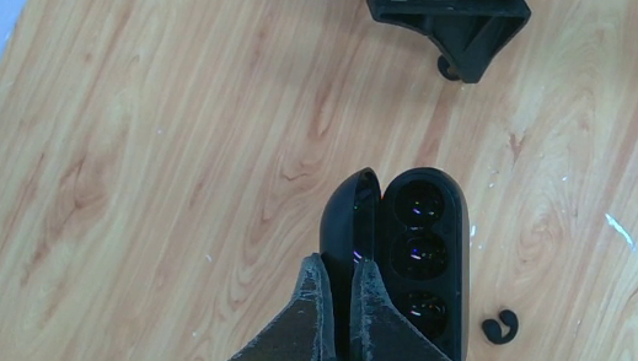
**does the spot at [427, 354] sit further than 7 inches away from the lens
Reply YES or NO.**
NO

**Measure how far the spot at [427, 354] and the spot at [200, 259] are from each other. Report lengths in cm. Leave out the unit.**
39.3

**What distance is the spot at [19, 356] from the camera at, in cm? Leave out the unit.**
48.2

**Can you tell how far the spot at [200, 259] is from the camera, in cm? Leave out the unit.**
45.6

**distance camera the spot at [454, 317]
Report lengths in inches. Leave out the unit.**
5.6

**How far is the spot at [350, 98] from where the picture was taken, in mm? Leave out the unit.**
452

